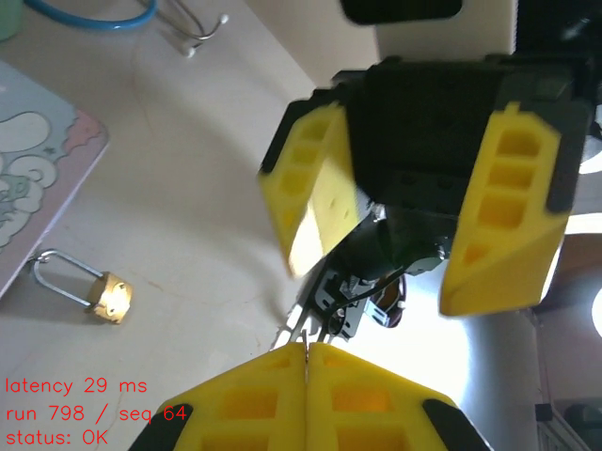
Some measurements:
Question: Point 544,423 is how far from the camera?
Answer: 26.0 in

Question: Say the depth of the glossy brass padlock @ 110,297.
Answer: 9.9 in

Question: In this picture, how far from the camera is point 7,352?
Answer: 8.7 in

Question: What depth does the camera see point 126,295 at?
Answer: 10.5 in

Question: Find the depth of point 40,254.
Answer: 9.5 in

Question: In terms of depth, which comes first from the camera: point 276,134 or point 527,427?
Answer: Point 276,134

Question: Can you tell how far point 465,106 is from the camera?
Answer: 5.5 in

